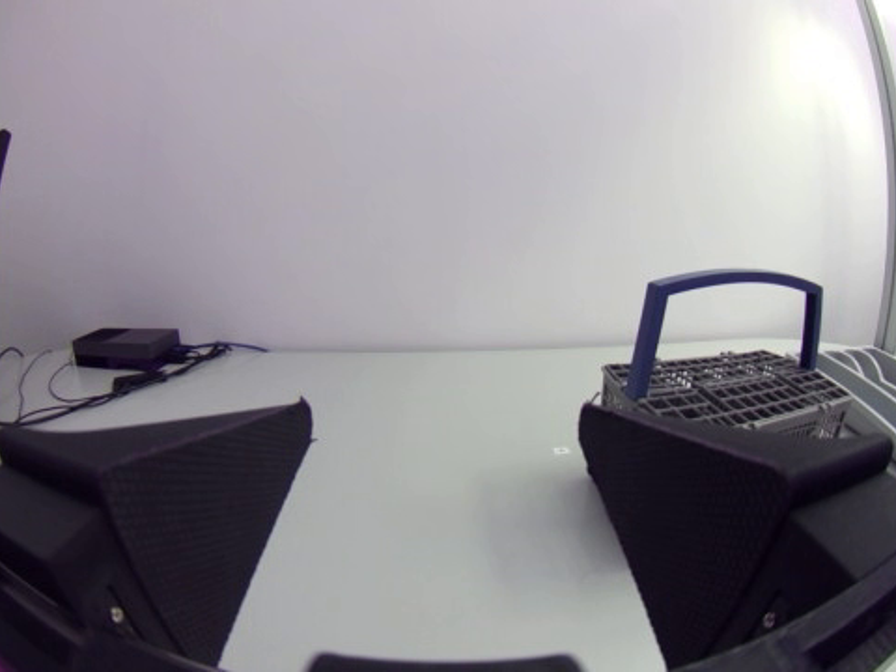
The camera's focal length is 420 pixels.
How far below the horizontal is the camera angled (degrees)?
16 deg
